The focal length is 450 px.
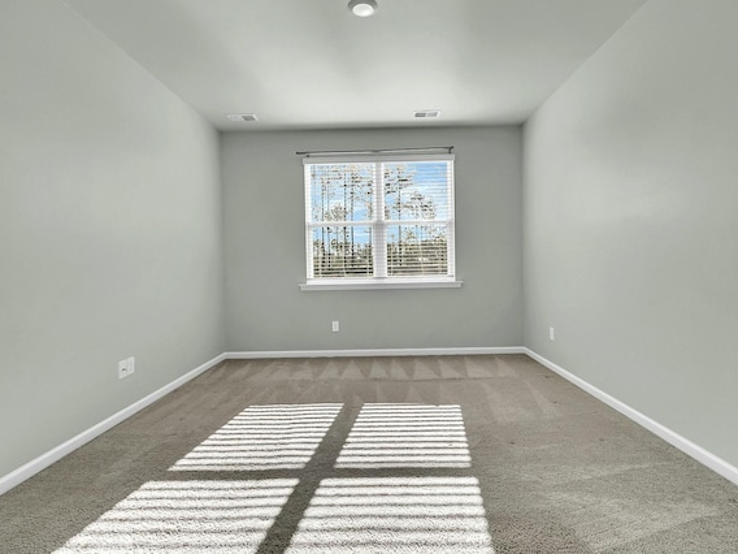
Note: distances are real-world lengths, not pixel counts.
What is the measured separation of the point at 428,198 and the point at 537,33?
7.37 feet

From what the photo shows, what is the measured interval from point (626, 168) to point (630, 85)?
50 centimetres

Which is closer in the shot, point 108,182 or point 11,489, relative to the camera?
point 11,489

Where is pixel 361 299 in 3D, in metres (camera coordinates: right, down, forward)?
(-0.08, 0.25, 4.99)

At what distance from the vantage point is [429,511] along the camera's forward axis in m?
1.79

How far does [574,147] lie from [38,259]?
3.67 meters

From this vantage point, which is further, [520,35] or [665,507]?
[520,35]

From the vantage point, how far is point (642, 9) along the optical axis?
262cm

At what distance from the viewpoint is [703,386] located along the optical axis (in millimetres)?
2199

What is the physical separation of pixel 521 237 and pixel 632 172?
2.17m

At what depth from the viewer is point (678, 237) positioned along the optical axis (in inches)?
93.2

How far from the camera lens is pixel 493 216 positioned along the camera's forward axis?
4.95m

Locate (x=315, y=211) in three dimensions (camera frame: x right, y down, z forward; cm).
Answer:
(-60, -73, 504)

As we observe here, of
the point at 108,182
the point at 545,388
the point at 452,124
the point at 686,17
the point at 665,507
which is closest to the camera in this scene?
the point at 665,507

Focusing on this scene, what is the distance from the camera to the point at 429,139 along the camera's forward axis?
4929 mm

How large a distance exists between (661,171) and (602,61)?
1.10m

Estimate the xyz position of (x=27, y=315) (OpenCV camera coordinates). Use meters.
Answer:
(-1.66, 0.19, 2.20)

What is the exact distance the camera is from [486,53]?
10.5 feet

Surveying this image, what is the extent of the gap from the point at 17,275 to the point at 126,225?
1.02 meters

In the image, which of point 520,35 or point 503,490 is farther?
point 520,35

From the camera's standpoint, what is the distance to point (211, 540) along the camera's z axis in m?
1.63

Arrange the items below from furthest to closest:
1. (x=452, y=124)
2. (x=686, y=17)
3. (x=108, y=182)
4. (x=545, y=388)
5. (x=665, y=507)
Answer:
(x=452, y=124) > (x=545, y=388) > (x=108, y=182) > (x=686, y=17) > (x=665, y=507)

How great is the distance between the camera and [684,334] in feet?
7.68
